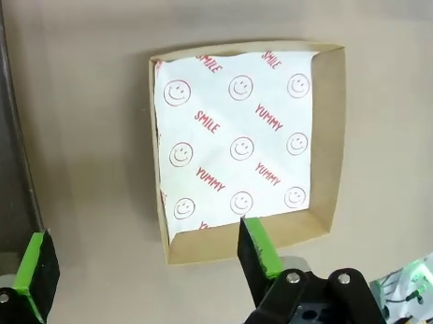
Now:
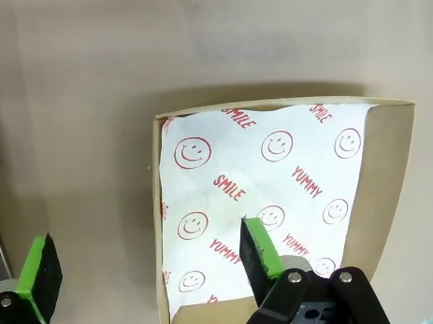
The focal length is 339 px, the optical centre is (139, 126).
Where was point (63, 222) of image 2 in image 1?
[77, 160]
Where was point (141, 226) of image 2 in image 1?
[141, 158]
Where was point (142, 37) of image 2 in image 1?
[136, 9]
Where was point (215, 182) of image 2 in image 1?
[196, 117]
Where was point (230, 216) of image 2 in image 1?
[210, 146]
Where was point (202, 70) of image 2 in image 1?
[180, 31]
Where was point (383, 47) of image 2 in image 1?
[319, 10]
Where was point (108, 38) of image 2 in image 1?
[112, 11]
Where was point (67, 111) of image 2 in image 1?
[82, 66]
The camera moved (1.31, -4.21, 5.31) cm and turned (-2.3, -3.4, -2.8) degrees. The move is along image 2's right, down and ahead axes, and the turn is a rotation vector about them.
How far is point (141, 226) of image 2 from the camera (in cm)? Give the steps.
In image 1: (141, 158)
Lens distortion: small
With the camera's turn undone = (141, 158) rotated by (2.3, 3.4, 2.8) degrees = (160, 145)
Disparity in y = 145 - 226 = -81 px
Pixels from centre = 145 - 126 = 19 px
Depth = (focal length * move down - pixels from centre * move ahead) / disparity = (339 * (-4.21) - 19 * 5.31) / (-81) = (-1427.19 - 100.89) / (-81) = -1528.08 / (-81) = 18.9 cm
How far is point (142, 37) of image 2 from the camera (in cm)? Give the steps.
In image 1: (136, 9)
Lens distortion: too large to triangulate
Estimated depth: about 15.3 cm
